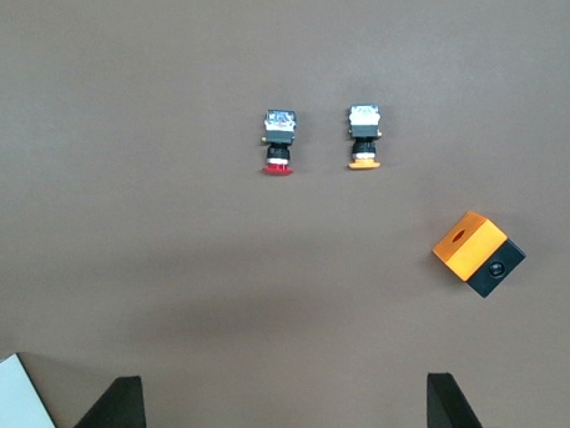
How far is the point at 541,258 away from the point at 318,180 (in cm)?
31.2

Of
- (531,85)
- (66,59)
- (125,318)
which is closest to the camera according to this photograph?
(531,85)

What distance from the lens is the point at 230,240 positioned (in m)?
0.65

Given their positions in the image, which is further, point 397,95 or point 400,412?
point 400,412

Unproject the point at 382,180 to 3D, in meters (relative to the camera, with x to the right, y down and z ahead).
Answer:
(0.126, -0.044, 0.617)

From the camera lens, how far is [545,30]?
0.57 meters

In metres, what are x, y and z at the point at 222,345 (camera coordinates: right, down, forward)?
(-0.084, 0.179, 0.668)

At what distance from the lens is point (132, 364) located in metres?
0.68

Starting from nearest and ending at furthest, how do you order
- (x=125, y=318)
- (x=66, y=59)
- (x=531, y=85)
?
(x=531, y=85)
(x=66, y=59)
(x=125, y=318)

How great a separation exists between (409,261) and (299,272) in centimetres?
14.6

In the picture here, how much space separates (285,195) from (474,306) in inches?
11.53

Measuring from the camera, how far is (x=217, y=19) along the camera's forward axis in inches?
23.82

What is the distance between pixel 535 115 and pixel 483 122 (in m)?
0.07

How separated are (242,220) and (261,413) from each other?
10.79 inches

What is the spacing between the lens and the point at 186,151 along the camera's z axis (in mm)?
634

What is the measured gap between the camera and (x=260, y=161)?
627 mm

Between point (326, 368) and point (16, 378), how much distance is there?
415 mm

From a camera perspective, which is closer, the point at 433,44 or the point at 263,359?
the point at 433,44

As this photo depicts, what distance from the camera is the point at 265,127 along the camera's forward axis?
0.62 meters

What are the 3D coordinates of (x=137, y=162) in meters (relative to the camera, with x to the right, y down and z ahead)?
(-0.191, -0.067, 0.641)

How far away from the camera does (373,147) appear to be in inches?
23.03

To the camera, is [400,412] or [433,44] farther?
[400,412]

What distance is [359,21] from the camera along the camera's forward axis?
59.0 cm
